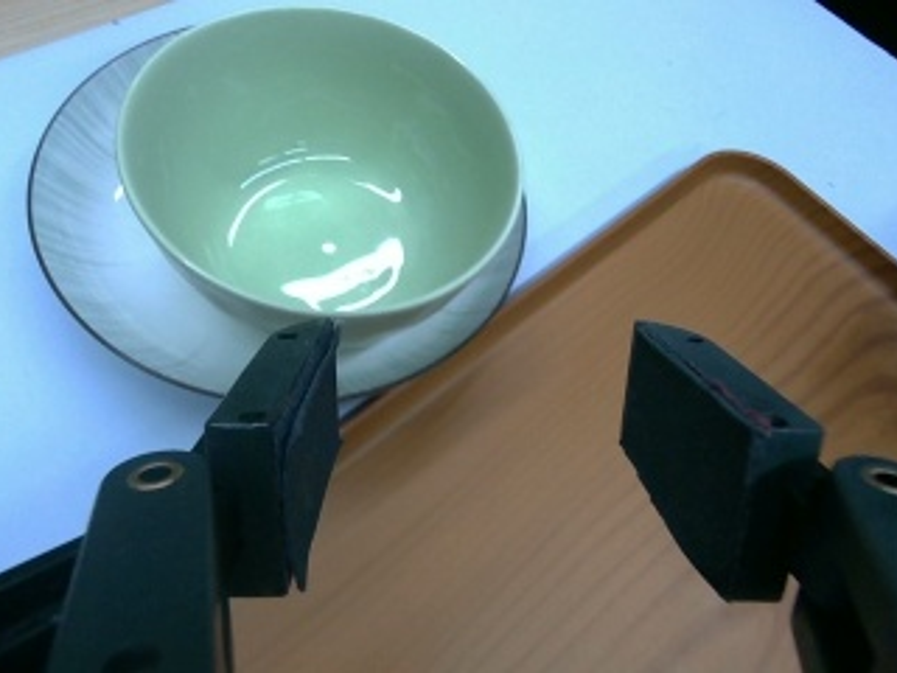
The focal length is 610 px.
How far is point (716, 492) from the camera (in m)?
0.079
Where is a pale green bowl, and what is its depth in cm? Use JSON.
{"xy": [320, 180], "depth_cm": 26.0}
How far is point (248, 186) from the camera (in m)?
0.249
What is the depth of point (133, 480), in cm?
6.8
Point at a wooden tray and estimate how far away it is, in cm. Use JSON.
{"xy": [500, 565], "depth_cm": 20.6}
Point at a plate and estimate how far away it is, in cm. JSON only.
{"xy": [127, 295], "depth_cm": 21.7}
